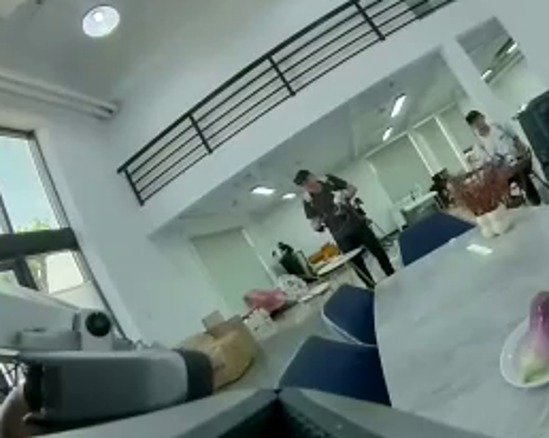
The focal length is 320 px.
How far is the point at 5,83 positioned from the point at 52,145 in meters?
1.162

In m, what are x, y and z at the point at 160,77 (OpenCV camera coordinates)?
(-2.001, -2.506, 5.317)

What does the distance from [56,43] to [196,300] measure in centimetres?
513.5

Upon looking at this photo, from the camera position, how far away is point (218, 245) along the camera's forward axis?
716.2cm

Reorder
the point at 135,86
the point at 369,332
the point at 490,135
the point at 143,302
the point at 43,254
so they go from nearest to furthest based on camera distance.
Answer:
1. the point at 369,332
2. the point at 490,135
3. the point at 43,254
4. the point at 143,302
5. the point at 135,86

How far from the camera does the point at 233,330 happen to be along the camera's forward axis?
173.77 inches

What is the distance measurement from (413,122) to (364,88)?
9.486 feet

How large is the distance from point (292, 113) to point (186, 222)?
2838 mm

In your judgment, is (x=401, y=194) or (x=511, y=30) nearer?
(x=511, y=30)

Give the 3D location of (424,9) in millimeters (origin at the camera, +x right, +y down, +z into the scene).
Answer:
(2203, -3159, 4106)

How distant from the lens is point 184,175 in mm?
5277

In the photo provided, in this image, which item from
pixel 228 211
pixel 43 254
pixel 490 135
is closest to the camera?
pixel 490 135

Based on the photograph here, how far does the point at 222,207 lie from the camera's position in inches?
244.61

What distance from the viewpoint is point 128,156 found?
5639 mm

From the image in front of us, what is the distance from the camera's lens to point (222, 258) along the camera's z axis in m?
7.065

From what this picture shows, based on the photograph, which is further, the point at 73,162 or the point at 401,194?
the point at 401,194

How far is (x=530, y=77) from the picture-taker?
16.534ft

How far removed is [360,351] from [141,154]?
562.3 centimetres

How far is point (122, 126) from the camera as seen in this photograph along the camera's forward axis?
564.2 centimetres

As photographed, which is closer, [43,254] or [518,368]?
[518,368]

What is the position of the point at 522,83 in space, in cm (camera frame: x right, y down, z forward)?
(505.5, -285.9, 540.0)

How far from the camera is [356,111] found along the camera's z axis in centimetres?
494.4

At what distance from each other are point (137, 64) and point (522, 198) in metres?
6.226
